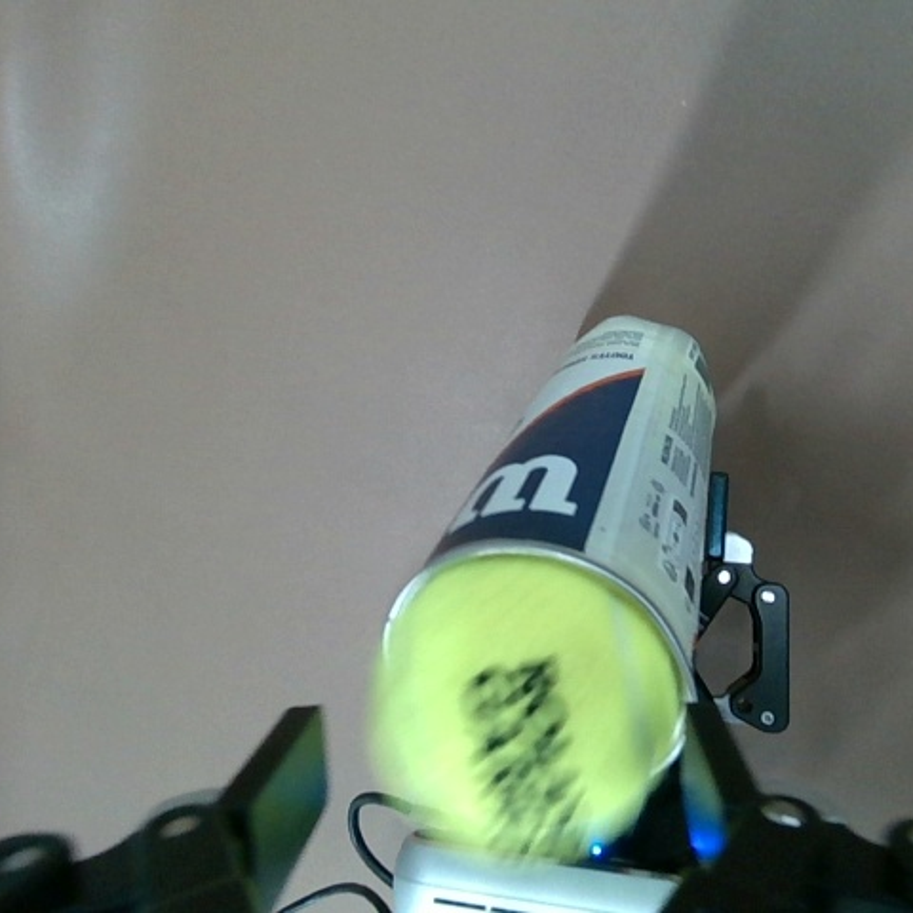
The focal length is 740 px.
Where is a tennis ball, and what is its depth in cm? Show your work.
Pixel: (529, 695)
Edge pixels: (374, 695), (681, 716)
Span in pixels = sqrt((681 - 374)^2 + (716 - 695)^2) = 308 px
Real span ≈ 5.9 cm
Depth = focal length * real span / span in pixels = 740 * 5.9 / 308 = 14.2 cm
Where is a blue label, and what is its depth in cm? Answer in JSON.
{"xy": [541, 489], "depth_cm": 15.8}
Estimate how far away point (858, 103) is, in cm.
28.3
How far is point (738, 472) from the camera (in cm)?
35.9
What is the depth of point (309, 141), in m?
0.331
